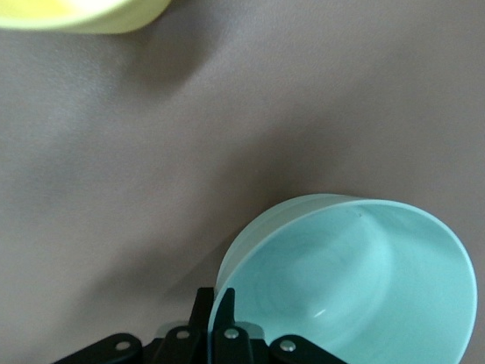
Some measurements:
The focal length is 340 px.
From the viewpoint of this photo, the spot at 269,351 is 11 cm away.
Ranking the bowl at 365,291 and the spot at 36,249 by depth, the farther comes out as the bowl at 365,291.
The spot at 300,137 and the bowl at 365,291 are 10 cm apart.
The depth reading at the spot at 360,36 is 15 cm.
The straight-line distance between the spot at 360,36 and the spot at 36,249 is 18 cm.
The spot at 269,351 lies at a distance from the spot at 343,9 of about 14 cm.
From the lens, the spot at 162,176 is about 16 cm away.
